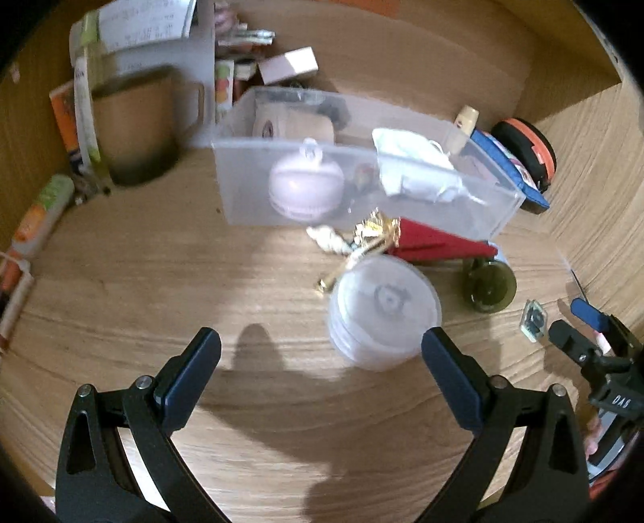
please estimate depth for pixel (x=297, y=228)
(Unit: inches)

7.6 inches

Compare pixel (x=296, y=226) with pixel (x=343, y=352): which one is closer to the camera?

Pixel (x=343, y=352)

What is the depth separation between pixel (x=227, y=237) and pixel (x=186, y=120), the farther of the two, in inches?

1.5 inches

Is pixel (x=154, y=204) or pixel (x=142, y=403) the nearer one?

Pixel (x=142, y=403)

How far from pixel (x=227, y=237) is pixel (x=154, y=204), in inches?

3.6 inches

